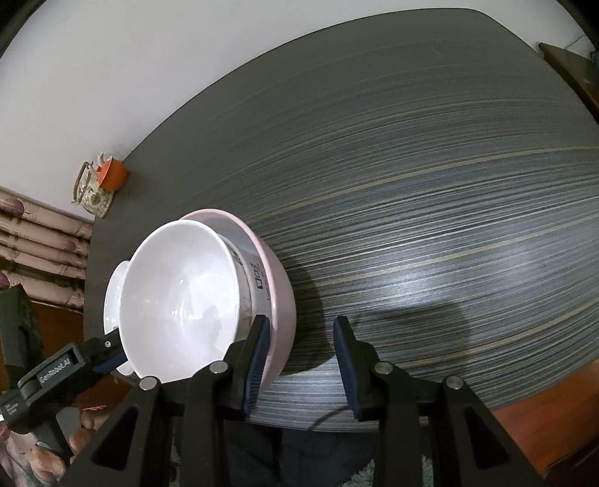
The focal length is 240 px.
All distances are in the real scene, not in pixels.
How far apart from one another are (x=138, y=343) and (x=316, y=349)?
139 millimetres

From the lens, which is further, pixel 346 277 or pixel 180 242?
pixel 346 277

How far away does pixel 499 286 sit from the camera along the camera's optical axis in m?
0.131

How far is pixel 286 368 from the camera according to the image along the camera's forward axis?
0.604 ft

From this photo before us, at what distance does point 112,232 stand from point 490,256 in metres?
0.643

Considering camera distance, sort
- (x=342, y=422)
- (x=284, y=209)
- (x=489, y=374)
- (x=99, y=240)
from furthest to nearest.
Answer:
(x=99, y=240) > (x=284, y=209) > (x=342, y=422) > (x=489, y=374)

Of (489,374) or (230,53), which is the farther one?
(230,53)

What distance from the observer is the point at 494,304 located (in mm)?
130

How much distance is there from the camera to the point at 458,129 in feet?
0.564

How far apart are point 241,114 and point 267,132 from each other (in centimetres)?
7.8

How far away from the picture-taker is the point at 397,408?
0.175 feet

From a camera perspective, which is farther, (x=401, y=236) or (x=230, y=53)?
(x=230, y=53)

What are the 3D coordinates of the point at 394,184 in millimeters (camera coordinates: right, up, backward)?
(79, 50, -188)

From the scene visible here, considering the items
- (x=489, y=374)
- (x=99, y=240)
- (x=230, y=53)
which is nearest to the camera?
(x=489, y=374)

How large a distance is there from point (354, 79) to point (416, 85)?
7.6 cm

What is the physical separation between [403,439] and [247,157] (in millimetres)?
291

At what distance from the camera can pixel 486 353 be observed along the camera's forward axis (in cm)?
12.2

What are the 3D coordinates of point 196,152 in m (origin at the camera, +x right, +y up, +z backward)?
(-0.159, 0.141, -0.329)

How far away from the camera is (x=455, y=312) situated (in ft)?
0.468

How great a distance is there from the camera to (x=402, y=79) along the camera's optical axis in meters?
0.211

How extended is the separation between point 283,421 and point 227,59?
54.9 centimetres

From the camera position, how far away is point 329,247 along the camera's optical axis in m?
0.198

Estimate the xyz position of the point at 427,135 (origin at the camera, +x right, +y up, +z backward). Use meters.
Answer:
(0.117, 0.102, -0.184)
